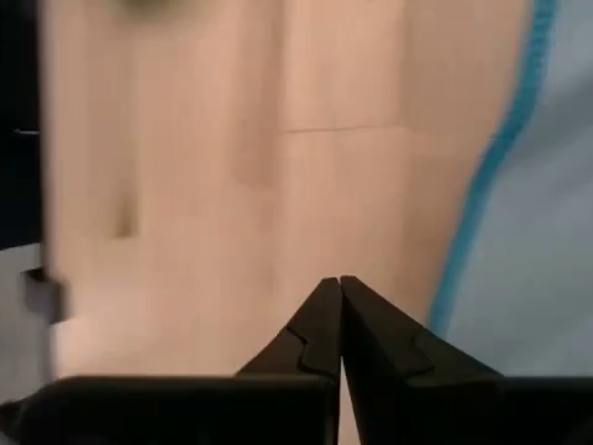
Question: Q: distance between the point at (117,82) and the point at (398,382) (centimeters)? Round it. Format: JSON
Answer: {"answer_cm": 21}

Question: What margin of depth does the point at (261,263) have over the point at (398,382) (centimeters)? Round it. Format: JSON
Answer: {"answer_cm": 10}

Question: Compare the depth of the point at (117,82) and the point at (227,247); which is closer to the camera? Format: JSON
Answer: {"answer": "point at (227,247)"}

